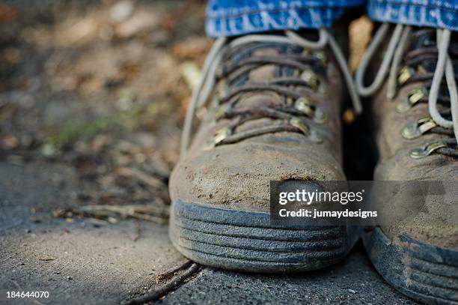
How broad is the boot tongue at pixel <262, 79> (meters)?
0.062

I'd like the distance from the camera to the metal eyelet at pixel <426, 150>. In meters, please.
0.484

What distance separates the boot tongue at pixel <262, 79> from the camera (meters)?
0.539

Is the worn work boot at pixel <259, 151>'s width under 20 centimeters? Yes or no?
Yes

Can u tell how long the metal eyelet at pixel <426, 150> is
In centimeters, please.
2.3

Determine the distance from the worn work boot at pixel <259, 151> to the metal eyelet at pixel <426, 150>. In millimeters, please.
104

